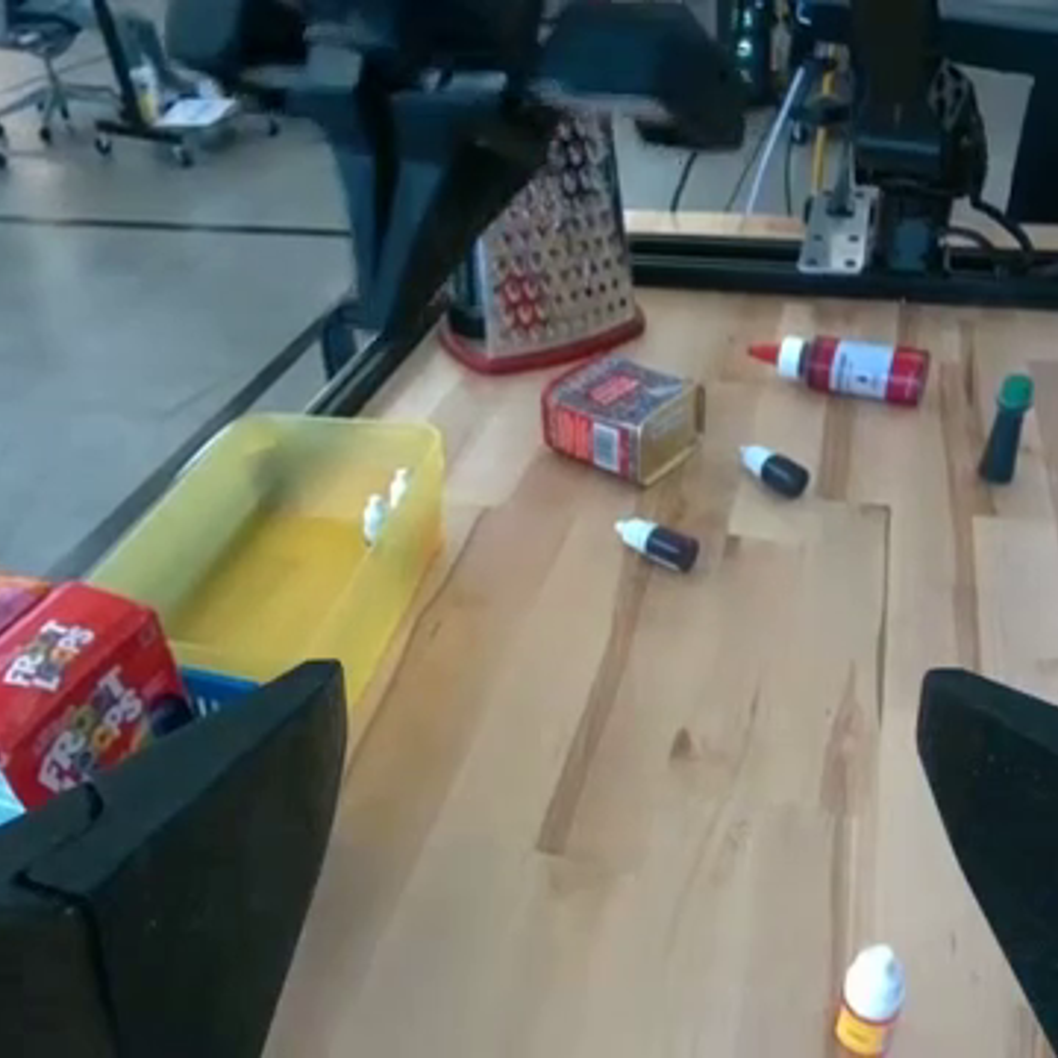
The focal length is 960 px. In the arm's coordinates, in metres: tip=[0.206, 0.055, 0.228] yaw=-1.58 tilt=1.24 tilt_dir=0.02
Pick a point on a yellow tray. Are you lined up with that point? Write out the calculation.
Yellow tray: pixel (292, 545)
Going straight down, the gripper lands: below the image
Gap right in the image: about -0.162 m
Gap up in the image: about 0.306 m
Image right, in the arm's axes = (cos(yaw), sin(yaw)) = (cos(-1.58), sin(-1.58)) = (-0.009, -1.000)
Image up, in the arm's axes = (-sin(yaw), cos(yaw)) = (1.000, -0.009)
Move = gap right * image right + gap up * image up = -0.162 * (-0.009, -1.000) + 0.306 * (1.000, -0.009) = (0.307, 0.159) m
Goal = tip + move = (0.206, 0.055) + (0.307, 0.159) = (0.513, 0.214) m
Distance to move = sqrt(0.307^2 + 0.159^2) = 0.346 m
Lined up (within 0.02 m)? 0.346 >= 0.02, so no
